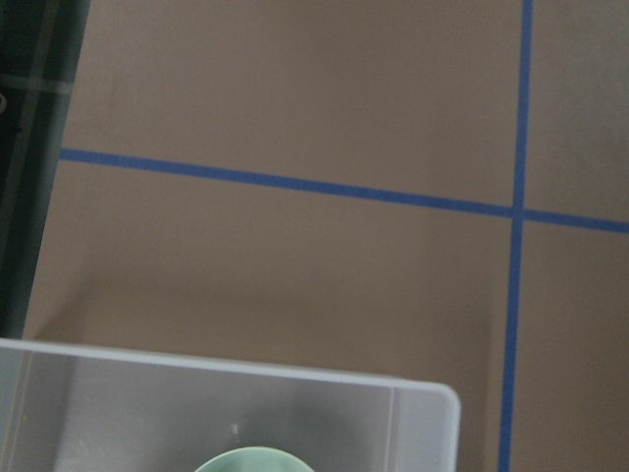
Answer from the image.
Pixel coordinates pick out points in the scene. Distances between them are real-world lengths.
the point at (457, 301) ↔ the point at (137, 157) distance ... 29.8 cm.
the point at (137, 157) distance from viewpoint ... 38.7 cm.
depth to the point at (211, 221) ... 38.4 cm.
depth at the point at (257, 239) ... 38.5 cm.
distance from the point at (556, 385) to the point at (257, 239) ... 28.1 cm.
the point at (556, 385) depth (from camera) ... 38.6 cm.
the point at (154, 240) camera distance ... 37.8 cm.
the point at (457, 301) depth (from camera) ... 39.0 cm.
